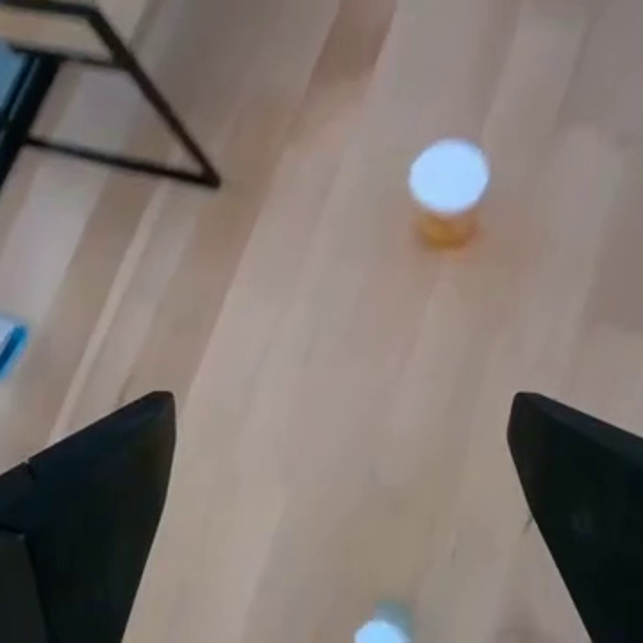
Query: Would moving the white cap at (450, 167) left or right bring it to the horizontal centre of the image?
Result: left
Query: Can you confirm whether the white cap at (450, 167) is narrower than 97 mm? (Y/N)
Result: Y.
